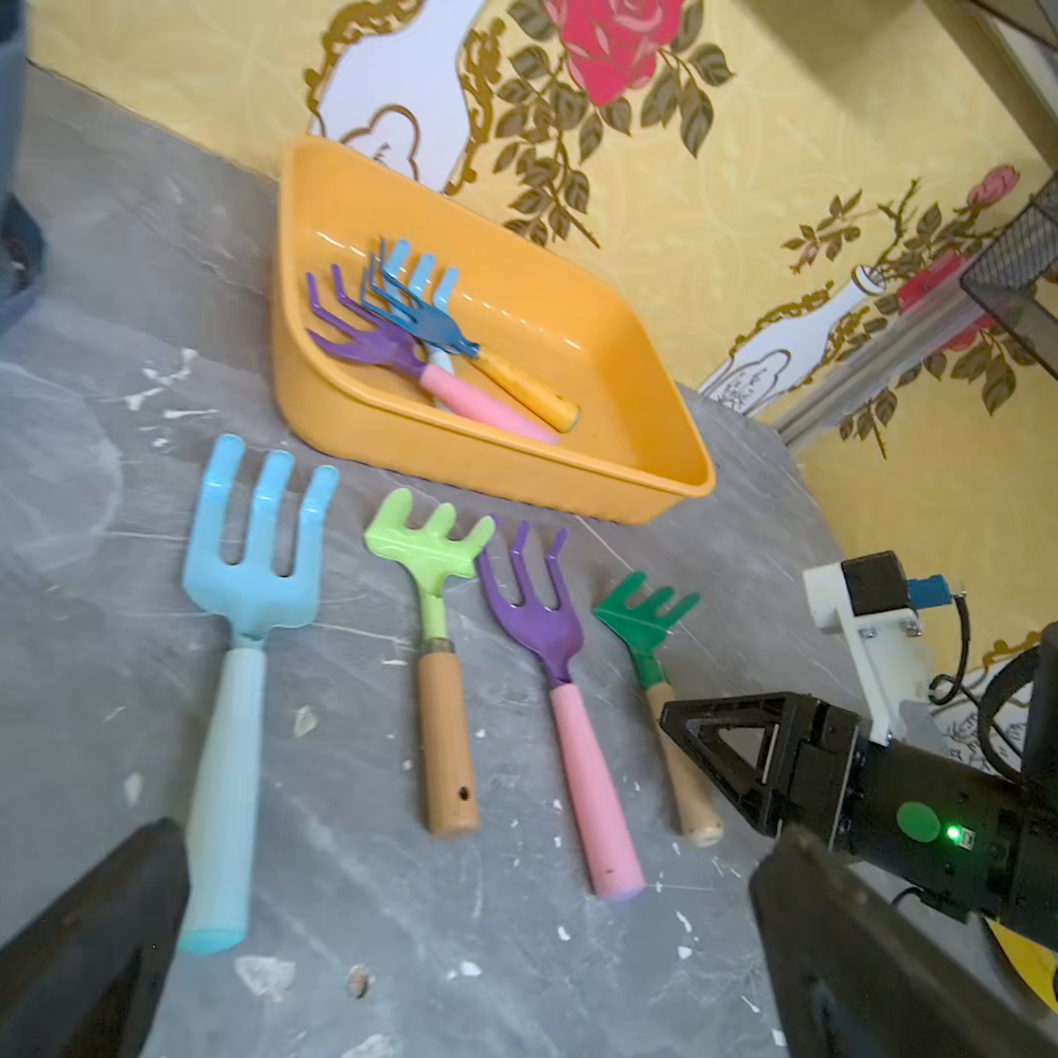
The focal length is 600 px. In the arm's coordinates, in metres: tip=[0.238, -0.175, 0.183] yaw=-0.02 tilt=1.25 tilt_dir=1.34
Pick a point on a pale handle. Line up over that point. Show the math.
Pale handle: pixel (225, 788)
Going straight down, the gripper lands at: (195, 978)
Offset right in the image ≈ -0.009 m, after correcting for the viewing angle (in raw pixels, the point is right of the landing spot)
Offset up in the image ≈ 0.053 m
Image right, in the arm's axes = (cos(yaw), sin(yaw)) = (cos(-0.02), sin(-0.02)) = (1.000, -0.020)
Image up, in the arm's axes = (-sin(yaw), cos(yaw)) = (0.020, 1.000)
Move = offset right × image right + offset up × image up = -0.009 × (1.000, -0.020) + 0.053 × (0.020, 1.000) = (-0.008, 0.053) m
Target = tip + move = (0.238, -0.175) + (-0.008, 0.053) = (0.230, -0.122) m
Length of the move = √((-0.008)² + 0.053²) = 0.054 m
Lined up to begin with (within 0.02 m)? 0.054 ≥ 0.02, so no
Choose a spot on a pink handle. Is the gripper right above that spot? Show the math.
Pink handle: pixel (619, 881)
Going straight down, the gripper lands at: (195, 978)
Offset right in the image ≈ 0.184 m
Offset up in the image ≈ 0.044 m
Image right, in the arm's axes = (cos(yaw), sin(yaw)) = (cos(-0.02), sin(-0.02)) = (1.000, -0.020)
Image up, in the arm's axes = (-sin(yaw), cos(yaw)) = (0.020, 1.000)
Move = offset right × image right + offset up × image up = 0.184 × (1.000, -0.020) + 0.044 × (0.020, 1.000) = (0.185, 0.040) m
Target = tip + move = (0.238, -0.175) + (0.185, 0.040) = (0.423, -0.135) m
Length of the move = √(0.185² + 0.040²) = 0.189 m
Lined up (within 0.02 m)? 0.189 ≥ 0.02, so no
